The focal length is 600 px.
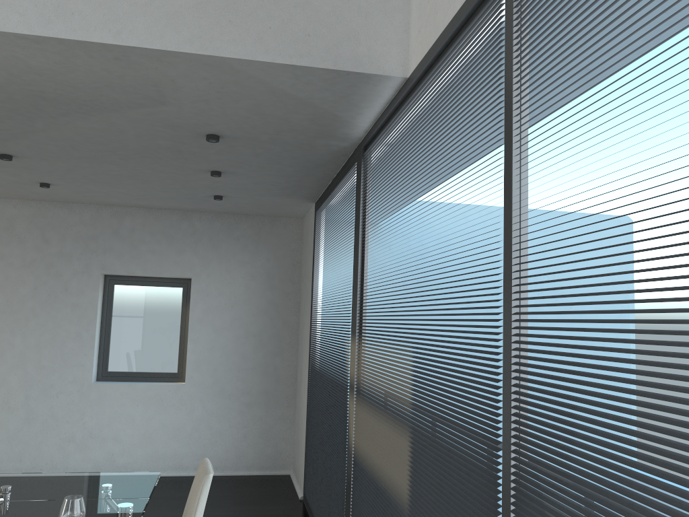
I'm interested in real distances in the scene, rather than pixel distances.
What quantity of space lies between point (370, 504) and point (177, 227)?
4106 millimetres

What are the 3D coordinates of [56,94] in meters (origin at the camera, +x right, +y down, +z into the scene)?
(-1.48, -0.84, 3.06)

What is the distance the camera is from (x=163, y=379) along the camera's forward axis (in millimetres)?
6267

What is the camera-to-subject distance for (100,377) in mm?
6151

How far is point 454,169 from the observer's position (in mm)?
2043

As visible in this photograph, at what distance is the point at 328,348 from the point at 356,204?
4.31 feet

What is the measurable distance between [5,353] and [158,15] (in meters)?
4.60

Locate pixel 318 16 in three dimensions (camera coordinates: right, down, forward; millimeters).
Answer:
(-115, -1075, 2651)

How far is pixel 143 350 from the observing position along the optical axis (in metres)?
6.27

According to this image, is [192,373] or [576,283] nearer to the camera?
[576,283]

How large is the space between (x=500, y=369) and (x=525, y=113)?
2.32 ft

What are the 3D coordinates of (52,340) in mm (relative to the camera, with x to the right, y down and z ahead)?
(-2893, 811, 5918)

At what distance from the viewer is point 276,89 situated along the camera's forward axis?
2891 mm

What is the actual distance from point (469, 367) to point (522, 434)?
39cm

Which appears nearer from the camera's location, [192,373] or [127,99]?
[127,99]

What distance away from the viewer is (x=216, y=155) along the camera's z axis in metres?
4.11

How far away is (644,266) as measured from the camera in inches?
42.8

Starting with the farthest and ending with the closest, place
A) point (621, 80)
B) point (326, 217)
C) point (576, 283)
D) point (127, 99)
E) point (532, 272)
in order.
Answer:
point (326, 217) > point (127, 99) > point (532, 272) > point (576, 283) > point (621, 80)

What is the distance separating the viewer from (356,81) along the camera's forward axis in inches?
109

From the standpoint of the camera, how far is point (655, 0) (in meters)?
1.10

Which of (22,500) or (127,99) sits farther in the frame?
(127,99)

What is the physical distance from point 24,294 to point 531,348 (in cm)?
573

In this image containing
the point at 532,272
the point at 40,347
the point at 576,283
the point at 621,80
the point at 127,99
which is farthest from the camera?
the point at 40,347
